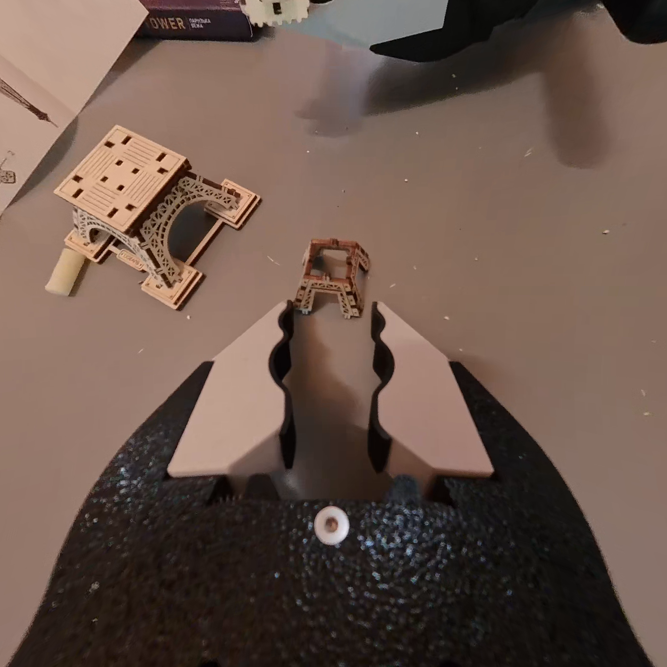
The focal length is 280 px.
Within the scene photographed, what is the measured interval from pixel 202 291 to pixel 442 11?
193mm

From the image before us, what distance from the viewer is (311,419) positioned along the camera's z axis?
5.55 inches

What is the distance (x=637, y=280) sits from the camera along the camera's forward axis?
15.3 cm

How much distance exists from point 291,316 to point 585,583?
0.363 ft

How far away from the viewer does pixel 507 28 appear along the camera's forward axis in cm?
20.2

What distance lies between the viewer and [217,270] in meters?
0.162

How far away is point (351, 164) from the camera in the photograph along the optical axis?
0.583 ft

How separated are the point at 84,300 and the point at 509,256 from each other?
24.3 centimetres

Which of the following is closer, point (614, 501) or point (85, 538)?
point (85, 538)

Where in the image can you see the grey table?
[469,252]

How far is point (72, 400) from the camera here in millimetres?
146

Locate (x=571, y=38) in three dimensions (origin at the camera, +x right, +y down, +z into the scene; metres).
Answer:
(0.168, -0.208, 0.197)

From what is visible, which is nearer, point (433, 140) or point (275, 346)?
point (275, 346)

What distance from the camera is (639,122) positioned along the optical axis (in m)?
0.178

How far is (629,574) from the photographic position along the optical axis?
0.396ft

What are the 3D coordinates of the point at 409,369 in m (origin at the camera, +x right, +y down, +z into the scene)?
(0.025, 0.012, 0.091)

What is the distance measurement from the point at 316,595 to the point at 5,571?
0.183m

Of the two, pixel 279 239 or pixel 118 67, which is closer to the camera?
pixel 279 239
